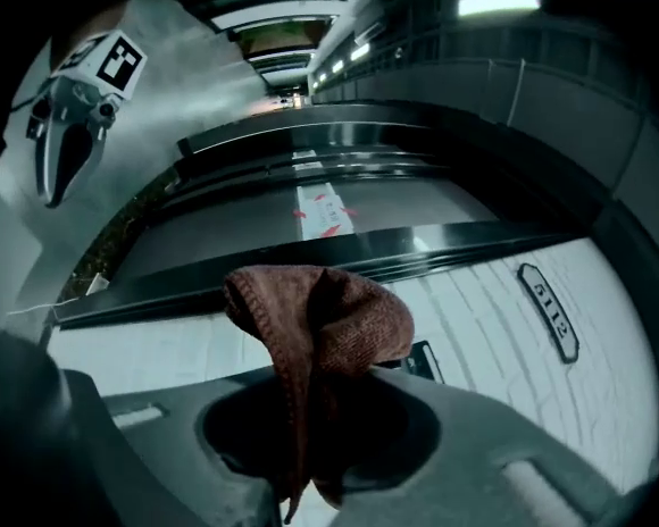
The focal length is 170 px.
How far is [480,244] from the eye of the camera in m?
0.30

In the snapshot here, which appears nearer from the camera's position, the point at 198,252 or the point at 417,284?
the point at 417,284

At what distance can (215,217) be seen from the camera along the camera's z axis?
0.86 meters

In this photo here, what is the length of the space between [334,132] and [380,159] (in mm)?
1033

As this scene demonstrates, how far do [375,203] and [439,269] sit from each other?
0.64m

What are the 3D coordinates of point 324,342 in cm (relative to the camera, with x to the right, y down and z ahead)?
(-0.3, 4.1, 8.5)

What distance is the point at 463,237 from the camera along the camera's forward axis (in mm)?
315

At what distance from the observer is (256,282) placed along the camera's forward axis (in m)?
0.08

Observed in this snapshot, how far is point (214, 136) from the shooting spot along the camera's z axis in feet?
5.14

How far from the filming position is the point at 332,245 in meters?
0.30

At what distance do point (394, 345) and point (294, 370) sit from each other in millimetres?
54

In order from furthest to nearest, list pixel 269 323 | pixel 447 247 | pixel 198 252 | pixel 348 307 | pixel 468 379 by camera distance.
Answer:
1. pixel 198 252
2. pixel 447 247
3. pixel 468 379
4. pixel 348 307
5. pixel 269 323

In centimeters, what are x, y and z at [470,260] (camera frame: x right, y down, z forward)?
(30.3, -1.0, 31.2)

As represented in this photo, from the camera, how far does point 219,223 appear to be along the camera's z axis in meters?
0.82

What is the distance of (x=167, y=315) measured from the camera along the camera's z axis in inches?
9.81

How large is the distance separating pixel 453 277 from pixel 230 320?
421 mm

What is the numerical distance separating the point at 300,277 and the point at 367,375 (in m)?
0.07

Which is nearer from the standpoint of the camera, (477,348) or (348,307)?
(348,307)

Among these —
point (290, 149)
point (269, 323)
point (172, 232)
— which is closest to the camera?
point (269, 323)

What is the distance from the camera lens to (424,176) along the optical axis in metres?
1.15

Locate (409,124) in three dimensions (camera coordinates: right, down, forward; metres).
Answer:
(1.091, -1.906, 1.894)

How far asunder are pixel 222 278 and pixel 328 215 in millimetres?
611

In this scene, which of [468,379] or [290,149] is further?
[290,149]
